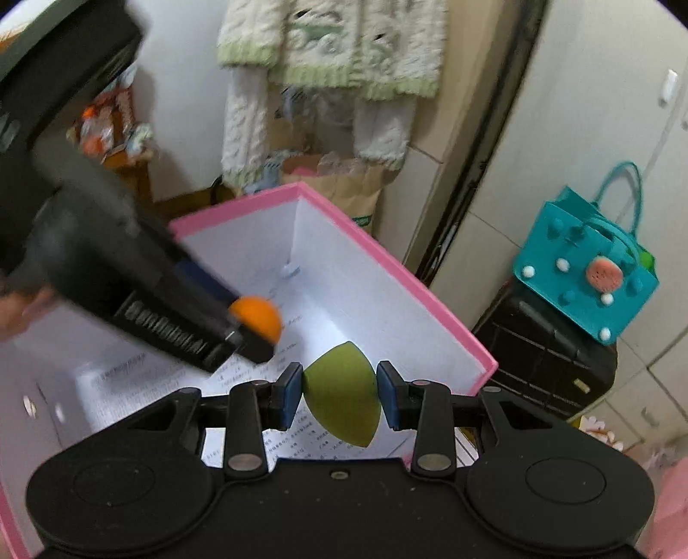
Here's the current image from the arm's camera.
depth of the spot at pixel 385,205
115.5 cm

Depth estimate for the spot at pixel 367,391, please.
14.0 cm

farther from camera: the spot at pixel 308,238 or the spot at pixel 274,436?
The spot at pixel 308,238

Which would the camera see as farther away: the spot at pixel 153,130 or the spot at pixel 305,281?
The spot at pixel 153,130

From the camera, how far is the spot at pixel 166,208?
124.9 cm

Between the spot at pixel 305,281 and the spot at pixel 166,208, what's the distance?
125.4 cm

